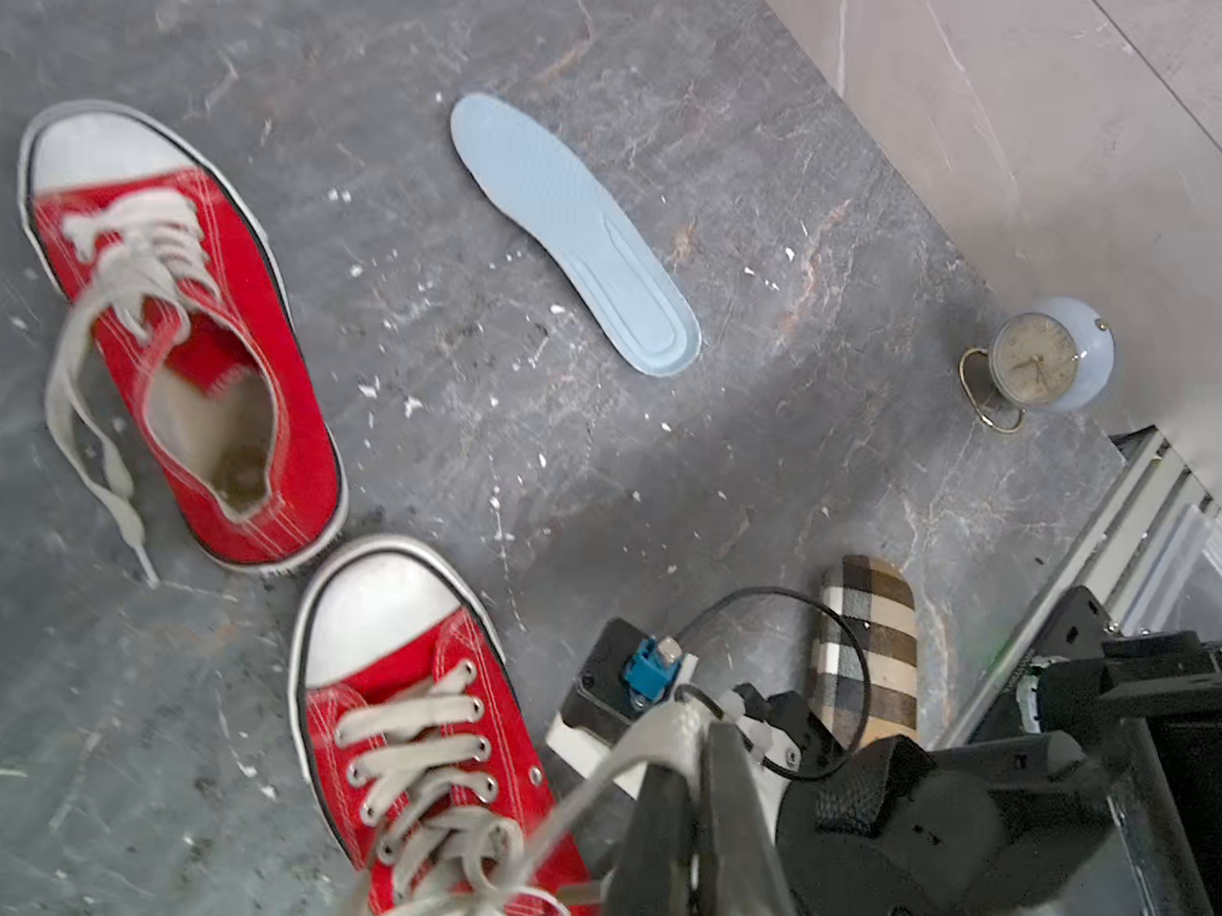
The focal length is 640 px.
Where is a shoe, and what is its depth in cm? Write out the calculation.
Position in the image: (147, 237)
Edges: (81, 101), (235, 568)
Span in the image = √((235 - 81)² + (568 - 101)²) = 492 px
Real span ≈ 23.8 cm
Distance = focal length · real span / span in the image = 640 · 23.8 / 492 = 31.0 cm
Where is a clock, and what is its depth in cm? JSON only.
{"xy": [1050, 359], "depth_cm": 49.3}
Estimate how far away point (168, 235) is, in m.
0.304
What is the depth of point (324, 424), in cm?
31.7
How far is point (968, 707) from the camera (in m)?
0.433
